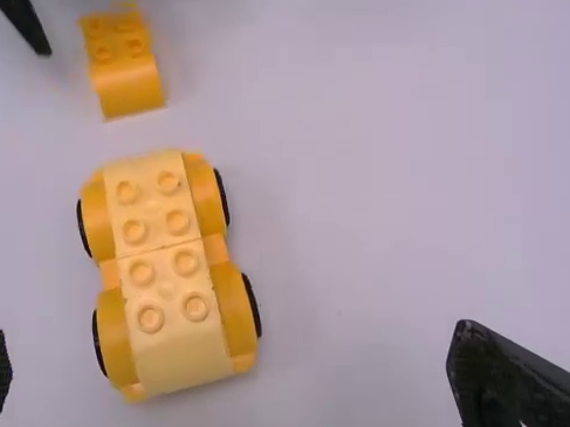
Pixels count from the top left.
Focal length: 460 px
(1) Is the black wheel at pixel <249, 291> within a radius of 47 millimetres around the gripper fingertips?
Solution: Nope
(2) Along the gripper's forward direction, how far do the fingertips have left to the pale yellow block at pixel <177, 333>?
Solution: 47 millimetres
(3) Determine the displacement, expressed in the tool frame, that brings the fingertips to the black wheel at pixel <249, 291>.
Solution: Right 9 millimetres, down 41 millimetres and forward 69 millimetres
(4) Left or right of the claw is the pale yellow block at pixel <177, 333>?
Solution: Left
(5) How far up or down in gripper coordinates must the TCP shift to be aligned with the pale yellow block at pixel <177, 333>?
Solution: Down 42 millimetres
